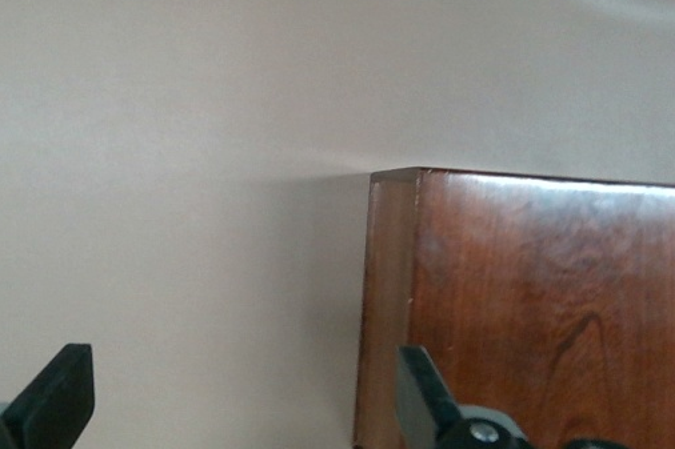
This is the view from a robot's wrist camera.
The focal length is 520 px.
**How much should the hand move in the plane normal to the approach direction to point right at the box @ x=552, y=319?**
Right 24.4 cm / down 8.1 cm

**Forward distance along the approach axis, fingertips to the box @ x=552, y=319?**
26.5 cm

